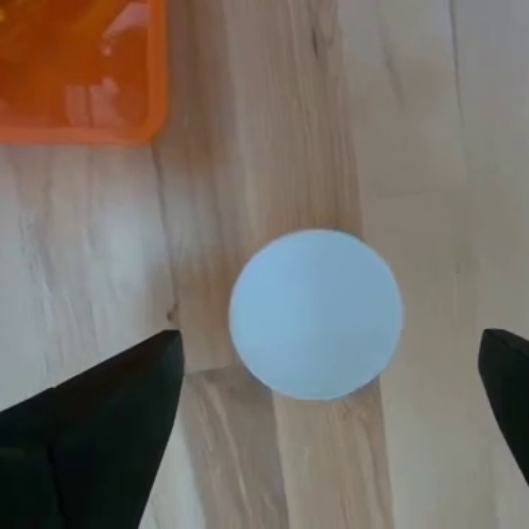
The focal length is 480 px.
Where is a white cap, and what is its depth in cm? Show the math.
Position in the image: (313, 312)
Opposite edges: (228, 314), (401, 314)
Apparent span = 401 - 228 = 173 px
Actual span ≈ 4.5 cm
Distance from the camera = focal length × actual span / apparent span = 480 × 4.5 / 173 = 12.5 cm
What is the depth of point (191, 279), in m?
0.19
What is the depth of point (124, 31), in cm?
17.6
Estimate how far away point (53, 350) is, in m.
0.18
